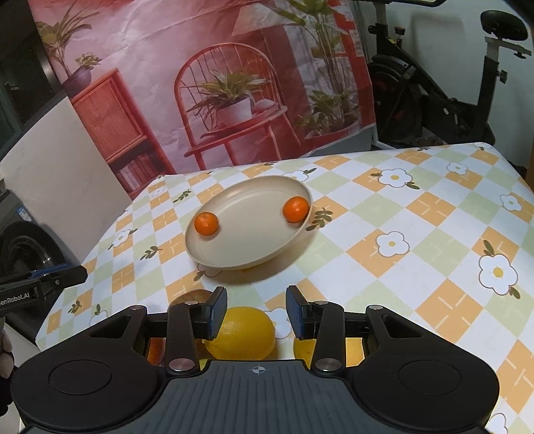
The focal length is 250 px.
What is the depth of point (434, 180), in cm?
30.5
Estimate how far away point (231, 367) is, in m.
0.06
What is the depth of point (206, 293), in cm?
24.1
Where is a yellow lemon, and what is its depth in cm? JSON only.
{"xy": [242, 333], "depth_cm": 19.3}
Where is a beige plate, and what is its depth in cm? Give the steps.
Pixel: (247, 246)
Opposite edges: (188, 253), (310, 192)
Size in pixels = sqrt((310 - 188)**2 + (253 - 192)**2) = 136 px
Real size ~ 19.3 cm
Distance = focal length * real size / size in pixels = 250 * 19.3 / 136 = 35.5 cm
